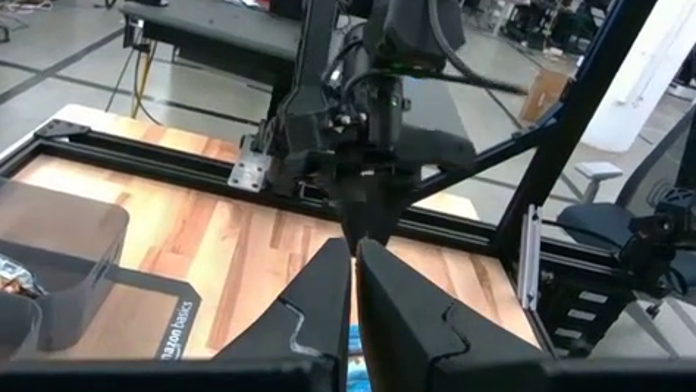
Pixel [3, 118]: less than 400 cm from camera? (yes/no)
Yes.
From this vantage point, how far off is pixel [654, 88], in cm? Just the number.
376.0
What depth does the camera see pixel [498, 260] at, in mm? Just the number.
774
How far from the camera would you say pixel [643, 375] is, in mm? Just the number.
37
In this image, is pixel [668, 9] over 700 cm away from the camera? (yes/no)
No.
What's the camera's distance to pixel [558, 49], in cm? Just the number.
489.9
